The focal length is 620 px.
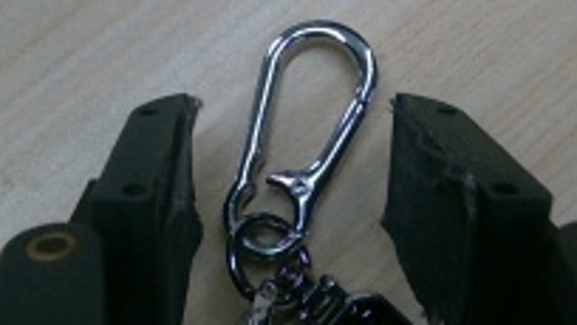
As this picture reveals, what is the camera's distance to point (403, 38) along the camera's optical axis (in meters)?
0.123

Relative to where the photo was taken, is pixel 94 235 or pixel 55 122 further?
pixel 55 122

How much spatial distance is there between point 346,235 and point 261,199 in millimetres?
17

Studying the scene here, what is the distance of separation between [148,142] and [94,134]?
1.74 inches

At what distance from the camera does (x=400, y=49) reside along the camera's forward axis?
4.83 inches

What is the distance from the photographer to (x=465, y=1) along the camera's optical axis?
0.124 meters

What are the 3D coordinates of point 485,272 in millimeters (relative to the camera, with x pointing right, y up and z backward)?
(22, -12, -74)

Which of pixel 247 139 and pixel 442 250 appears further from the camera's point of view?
pixel 247 139

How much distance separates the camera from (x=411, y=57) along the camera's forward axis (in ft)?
0.403

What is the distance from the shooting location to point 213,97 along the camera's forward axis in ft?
0.396

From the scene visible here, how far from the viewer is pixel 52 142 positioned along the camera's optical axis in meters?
0.118

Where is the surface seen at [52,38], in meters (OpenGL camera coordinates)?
(-0.048, 0.025, -0.121)

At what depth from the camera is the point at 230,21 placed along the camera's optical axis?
0.122m

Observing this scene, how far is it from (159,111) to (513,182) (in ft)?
0.158

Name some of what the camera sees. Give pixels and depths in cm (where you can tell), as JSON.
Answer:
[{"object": "small ring", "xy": [261, 241]}, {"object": "silver carabiner", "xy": [315, 105], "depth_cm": 12.1}]

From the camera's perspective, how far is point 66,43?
12.1cm
